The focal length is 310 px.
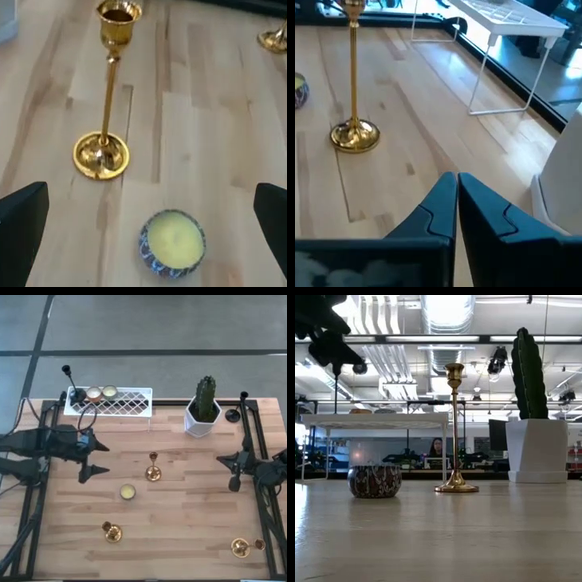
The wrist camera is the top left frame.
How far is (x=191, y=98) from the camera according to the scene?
0.456 meters

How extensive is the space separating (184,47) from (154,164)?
249mm

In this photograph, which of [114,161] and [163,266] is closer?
[163,266]

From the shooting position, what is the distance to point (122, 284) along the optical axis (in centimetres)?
28.8

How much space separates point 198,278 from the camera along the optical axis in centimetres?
30.6

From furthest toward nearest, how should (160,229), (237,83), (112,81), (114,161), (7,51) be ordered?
(237,83), (7,51), (114,161), (160,229), (112,81)

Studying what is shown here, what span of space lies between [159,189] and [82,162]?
95 mm

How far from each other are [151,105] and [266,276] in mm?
249

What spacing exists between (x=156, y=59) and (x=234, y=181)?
0.766 ft

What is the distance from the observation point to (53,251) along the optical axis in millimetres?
291

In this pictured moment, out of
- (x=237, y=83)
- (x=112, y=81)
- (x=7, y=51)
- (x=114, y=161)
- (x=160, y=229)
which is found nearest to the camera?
(x=112, y=81)

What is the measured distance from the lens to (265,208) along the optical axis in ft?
0.340

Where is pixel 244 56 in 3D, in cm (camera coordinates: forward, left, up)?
(54.5, -17.6, 15.2)

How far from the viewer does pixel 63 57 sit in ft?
1.482

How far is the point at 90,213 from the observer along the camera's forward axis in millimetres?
322

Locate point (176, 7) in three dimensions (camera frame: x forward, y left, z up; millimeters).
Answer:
(597, -63, 267)

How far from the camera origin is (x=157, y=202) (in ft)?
1.133

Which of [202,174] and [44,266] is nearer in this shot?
[44,266]

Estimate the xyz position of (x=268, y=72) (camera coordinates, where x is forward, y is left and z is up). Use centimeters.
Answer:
(53.1, -21.3, 12.1)

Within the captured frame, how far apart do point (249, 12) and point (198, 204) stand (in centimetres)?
47.4

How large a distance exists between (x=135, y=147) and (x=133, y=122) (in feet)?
0.134

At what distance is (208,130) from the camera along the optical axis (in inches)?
16.74

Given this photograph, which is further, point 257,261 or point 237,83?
point 237,83
